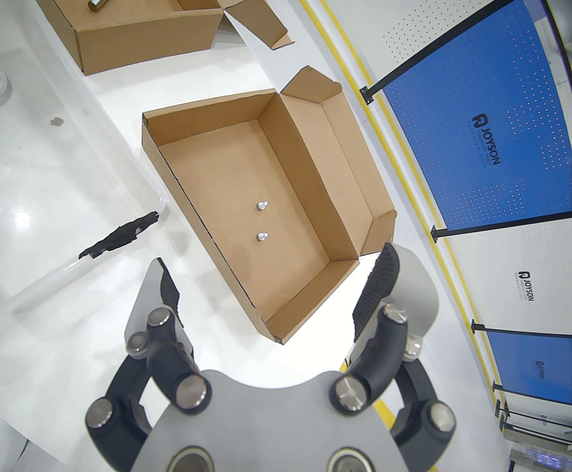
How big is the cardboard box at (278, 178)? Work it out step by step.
Real span: about 33.4 cm
Edge pixels: (229, 95), (341, 281)
Span in pixels = sqrt((341 - 229)^2 + (281 - 95)^2) = 217 px
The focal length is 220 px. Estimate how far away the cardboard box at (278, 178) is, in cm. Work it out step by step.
Depth = focal length * real span / span in pixels = 220 * 33.4 / 217 = 33.9 cm
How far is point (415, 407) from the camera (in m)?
0.065
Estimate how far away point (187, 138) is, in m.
0.319
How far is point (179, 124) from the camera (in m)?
0.278
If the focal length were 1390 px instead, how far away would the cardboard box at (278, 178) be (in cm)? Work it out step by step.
Depth = focal length * real span / span in pixels = 1390 * 33.4 / 217 = 213.9 cm
